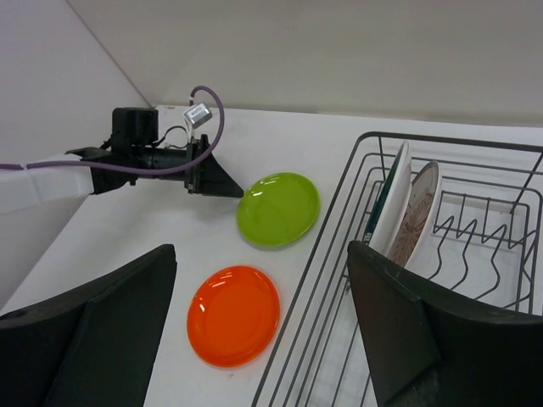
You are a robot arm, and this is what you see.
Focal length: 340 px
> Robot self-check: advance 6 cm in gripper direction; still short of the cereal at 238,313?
Not in the image
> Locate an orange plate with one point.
233,315
